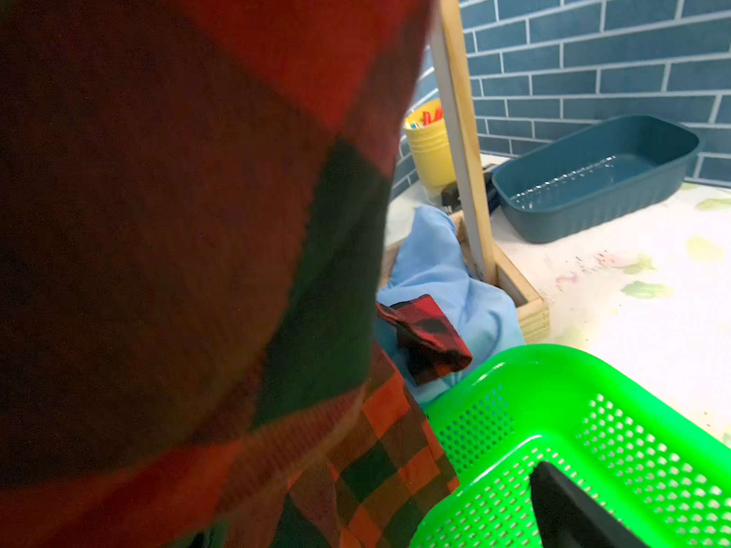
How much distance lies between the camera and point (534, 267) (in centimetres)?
44.5

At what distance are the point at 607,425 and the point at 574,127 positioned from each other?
1.829 ft

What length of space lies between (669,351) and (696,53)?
15.27 inches

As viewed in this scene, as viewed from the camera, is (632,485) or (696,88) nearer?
(632,485)

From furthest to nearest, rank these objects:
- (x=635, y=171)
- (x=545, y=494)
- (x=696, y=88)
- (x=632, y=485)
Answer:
(x=635, y=171), (x=696, y=88), (x=632, y=485), (x=545, y=494)

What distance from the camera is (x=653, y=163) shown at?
47.7 centimetres

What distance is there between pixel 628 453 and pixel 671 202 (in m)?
0.390

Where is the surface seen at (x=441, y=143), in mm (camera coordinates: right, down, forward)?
(141, -223, 572)

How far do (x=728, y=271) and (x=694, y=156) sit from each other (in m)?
0.149

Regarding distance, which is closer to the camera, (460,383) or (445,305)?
(460,383)

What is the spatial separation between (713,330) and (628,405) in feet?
0.622

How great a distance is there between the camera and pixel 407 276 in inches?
19.03

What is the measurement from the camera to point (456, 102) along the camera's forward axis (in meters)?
0.290

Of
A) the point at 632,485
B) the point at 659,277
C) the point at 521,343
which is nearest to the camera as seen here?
the point at 632,485

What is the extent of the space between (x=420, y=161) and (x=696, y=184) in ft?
1.474

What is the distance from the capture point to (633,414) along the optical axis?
21.4 centimetres

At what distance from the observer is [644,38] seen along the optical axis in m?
0.441

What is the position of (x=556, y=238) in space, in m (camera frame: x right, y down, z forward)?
(0.296, -0.050, 0.461)

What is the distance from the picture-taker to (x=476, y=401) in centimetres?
27.0

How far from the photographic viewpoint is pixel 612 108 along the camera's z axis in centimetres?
51.9

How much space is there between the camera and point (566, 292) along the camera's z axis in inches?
15.58

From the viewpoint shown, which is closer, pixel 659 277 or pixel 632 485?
pixel 632 485

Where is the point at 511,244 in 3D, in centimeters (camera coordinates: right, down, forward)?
(24.1, -4.4, 49.4)
